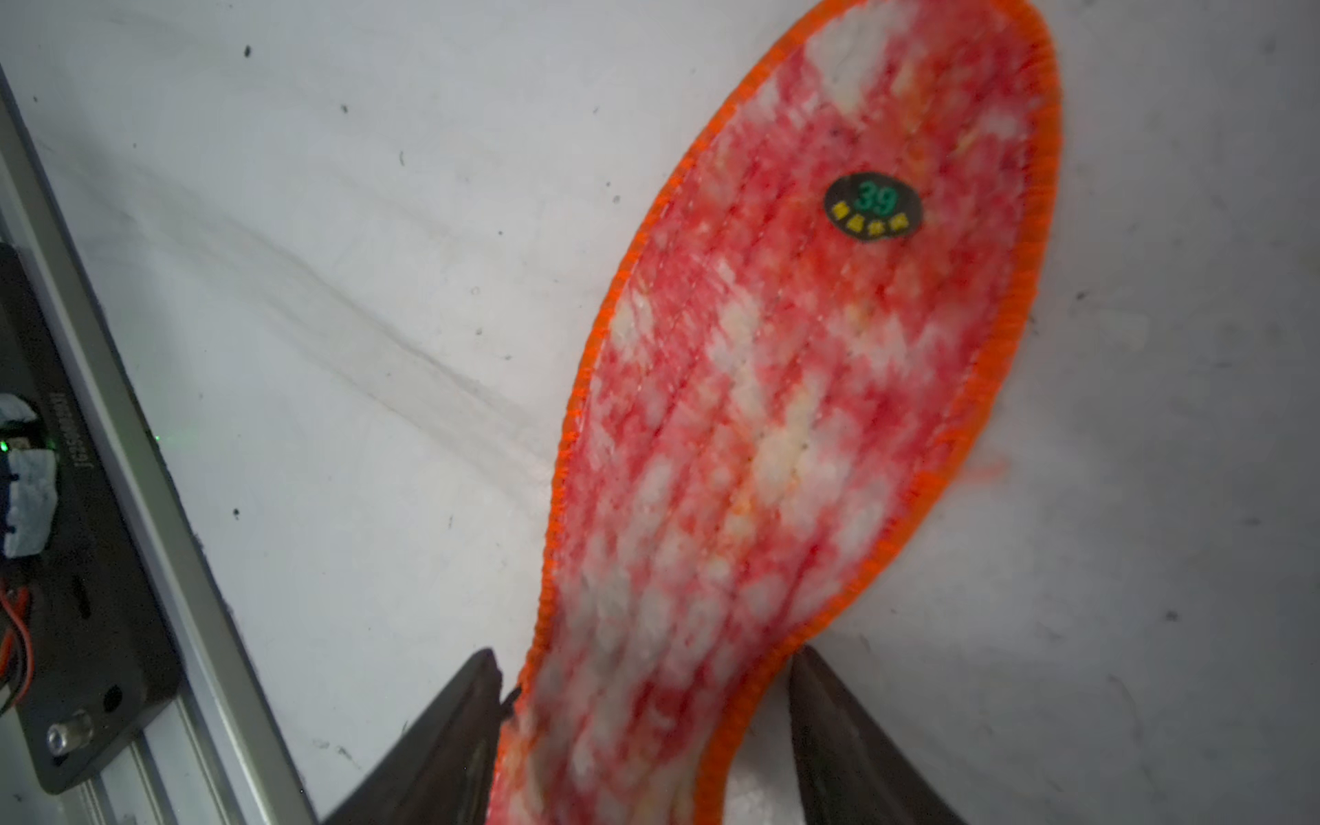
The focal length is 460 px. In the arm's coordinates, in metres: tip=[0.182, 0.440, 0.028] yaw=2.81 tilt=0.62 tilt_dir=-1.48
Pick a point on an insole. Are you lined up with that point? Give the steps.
Insole: pixel (804, 339)
Going straight down, the gripper lands at: (644, 676)
Error right in the picture ≈ 0.032 m
Error up in the picture ≈ 0.063 m
Picture right, in the arm's axes = (cos(yaw), sin(yaw)) = (cos(2.81), sin(2.81)) = (-0.946, 0.326)
Picture up, in the arm's axes = (-sin(yaw), cos(yaw)) = (-0.326, -0.946)
Move = error right × picture right + error up × picture up = 0.032 × (-0.946, 0.326) + 0.063 × (-0.326, -0.946) = (-0.051, -0.049) m
New position = tip + move = (0.182, 0.440) + (-0.051, -0.049) = (0.131, 0.391) m
Distance to move = √((-0.051)² + (-0.049)²) = 0.071 m
Lined up (within 0.02 m)? 0.071 ≥ 0.02, so no
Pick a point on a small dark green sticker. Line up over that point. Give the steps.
Small dark green sticker: pixel (873, 204)
Going straight down, the gripper lands at: (644, 676)
Error right in the picture ≈ 0.045 m
Error up in the picture ≈ 0.085 m
Picture right, in the arm's axes = (cos(yaw), sin(yaw)) = (cos(2.81), sin(2.81)) = (-0.946, 0.326)
Picture up, in the arm's axes = (-sin(yaw), cos(yaw)) = (-0.326, -0.946)
Move = error right × picture right + error up × picture up = 0.045 × (-0.946, 0.326) + 0.085 × (-0.326, -0.946) = (-0.070, -0.066) m
New position = tip + move = (0.182, 0.440) + (-0.070, -0.066) = (0.112, 0.374) m
Distance to move = √((-0.070)² + (-0.066)²) = 0.096 m
Lined up before moving (within 0.02 m)? 0.096 ≥ 0.02, so no
